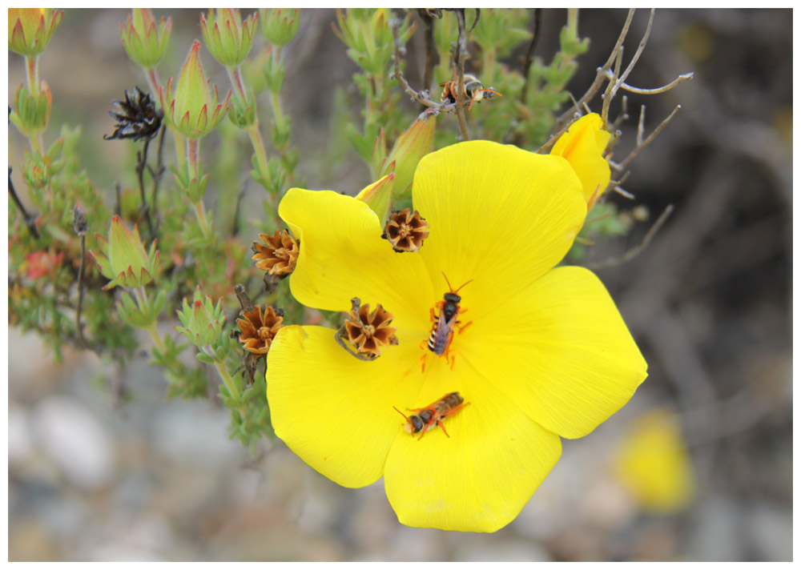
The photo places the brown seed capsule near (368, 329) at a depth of 11.5 cm.
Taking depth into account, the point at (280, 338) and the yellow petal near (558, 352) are 3.6 cm apart.
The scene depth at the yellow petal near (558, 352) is 12.2 cm.
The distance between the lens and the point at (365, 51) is 12.9 cm.
